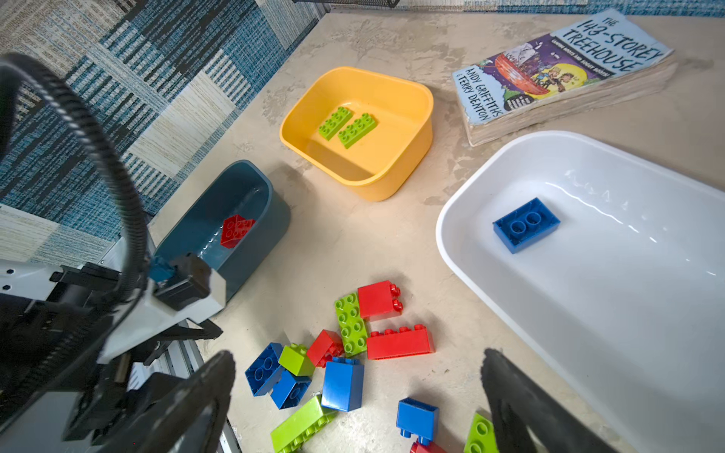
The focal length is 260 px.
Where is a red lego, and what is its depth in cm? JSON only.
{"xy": [404, 343], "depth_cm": 25.8}
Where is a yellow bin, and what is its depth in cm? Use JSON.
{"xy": [351, 87], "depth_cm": 46.2}
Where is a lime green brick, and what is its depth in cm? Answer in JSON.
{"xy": [353, 332], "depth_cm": 30.3}
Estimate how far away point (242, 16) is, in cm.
64.5
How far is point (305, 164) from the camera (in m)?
0.482
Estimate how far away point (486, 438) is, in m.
0.220
